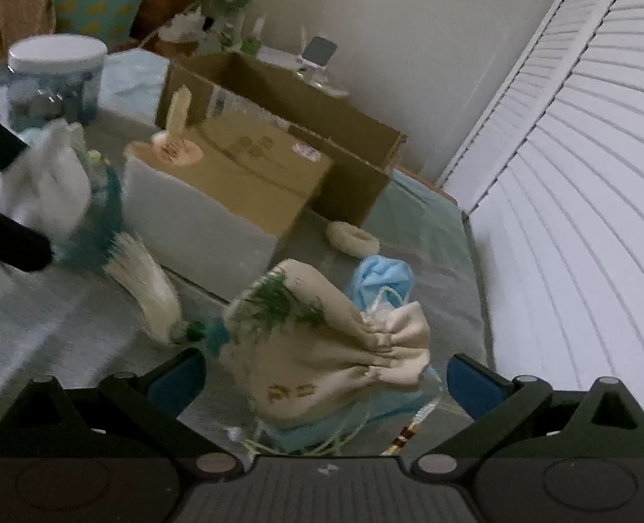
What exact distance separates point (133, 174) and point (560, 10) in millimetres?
937

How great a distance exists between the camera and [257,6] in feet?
2.804

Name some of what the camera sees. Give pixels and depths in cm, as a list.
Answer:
- closed carton (235,189): 18.9 cm
- blue face mask (381,280): 20.7 cm
- cream drawstring pouch (326,345): 14.1 cm
- pale tassel (149,290): 18.2 cm

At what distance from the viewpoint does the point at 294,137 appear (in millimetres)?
272

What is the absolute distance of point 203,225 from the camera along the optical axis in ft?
0.606

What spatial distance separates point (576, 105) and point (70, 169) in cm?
47.3

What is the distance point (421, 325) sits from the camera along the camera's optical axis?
0.472ft

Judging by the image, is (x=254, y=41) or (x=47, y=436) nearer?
(x=47, y=436)

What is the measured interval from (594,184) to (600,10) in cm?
32.7

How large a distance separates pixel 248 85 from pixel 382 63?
2.066 ft

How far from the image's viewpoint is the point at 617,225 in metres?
0.211

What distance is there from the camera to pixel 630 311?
6.66 inches

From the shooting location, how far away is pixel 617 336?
0.563 feet

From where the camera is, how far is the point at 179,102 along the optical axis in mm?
239

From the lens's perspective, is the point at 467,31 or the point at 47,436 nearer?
the point at 47,436

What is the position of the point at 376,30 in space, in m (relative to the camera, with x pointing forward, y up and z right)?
(0.837, 0.600, 0.139)

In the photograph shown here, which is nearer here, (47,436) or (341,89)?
(47,436)

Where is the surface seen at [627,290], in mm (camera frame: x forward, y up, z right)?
(179, -17, 192)
